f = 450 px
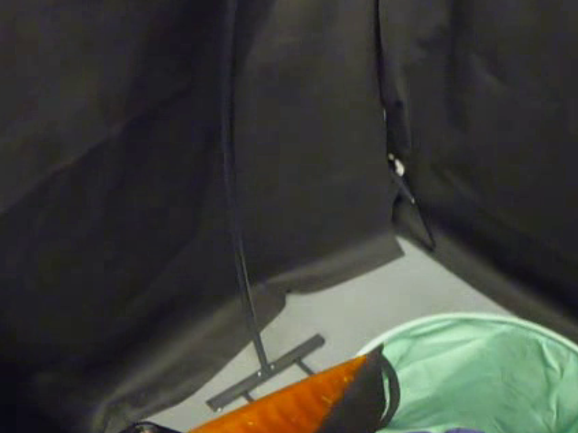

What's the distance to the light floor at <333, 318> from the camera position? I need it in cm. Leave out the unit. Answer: 101.7
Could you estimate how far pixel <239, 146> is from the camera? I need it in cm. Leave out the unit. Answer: 79.5
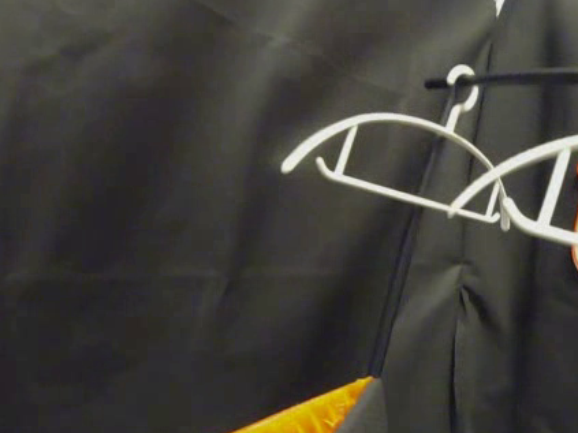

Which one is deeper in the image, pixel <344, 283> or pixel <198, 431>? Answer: pixel <344, 283>
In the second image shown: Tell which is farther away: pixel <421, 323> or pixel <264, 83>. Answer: pixel <421, 323>
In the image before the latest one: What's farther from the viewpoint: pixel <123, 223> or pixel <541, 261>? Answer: pixel <541, 261>
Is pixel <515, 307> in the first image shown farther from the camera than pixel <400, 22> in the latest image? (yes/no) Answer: Yes.
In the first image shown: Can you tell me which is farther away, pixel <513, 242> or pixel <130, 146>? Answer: pixel <513, 242>
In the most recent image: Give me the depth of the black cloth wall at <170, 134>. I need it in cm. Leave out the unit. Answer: 54.7
